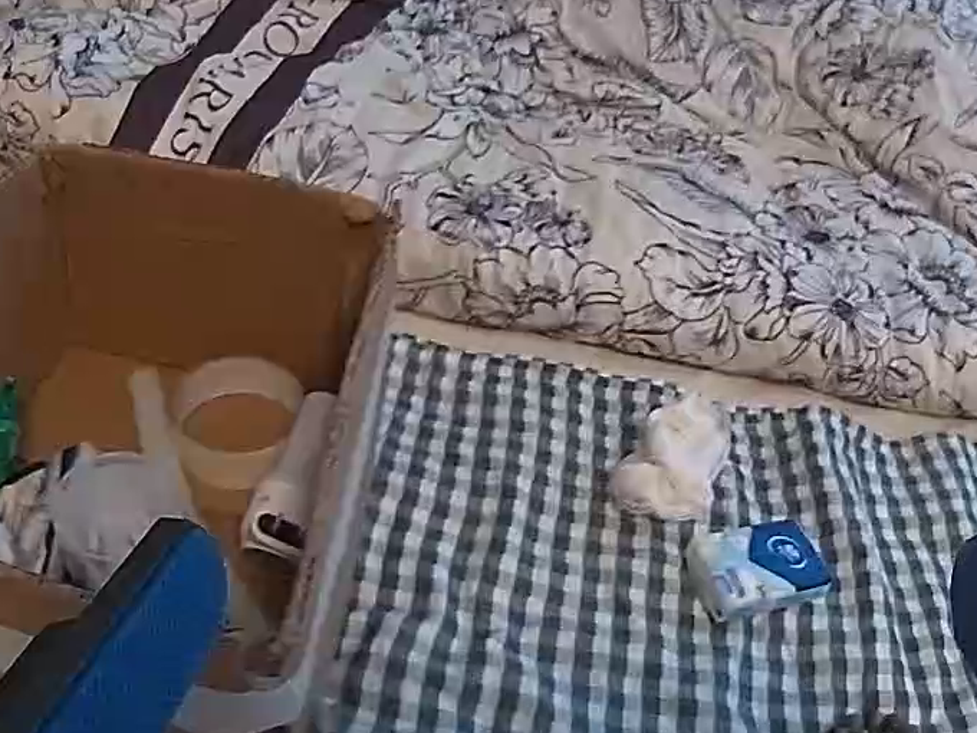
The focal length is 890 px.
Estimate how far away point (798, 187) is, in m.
0.726
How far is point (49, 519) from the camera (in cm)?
33.0
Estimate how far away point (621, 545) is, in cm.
48.6
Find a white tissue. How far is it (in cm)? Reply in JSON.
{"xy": [680, 450], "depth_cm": 50.7}
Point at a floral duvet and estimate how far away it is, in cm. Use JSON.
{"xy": [640, 114], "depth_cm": 78.2}
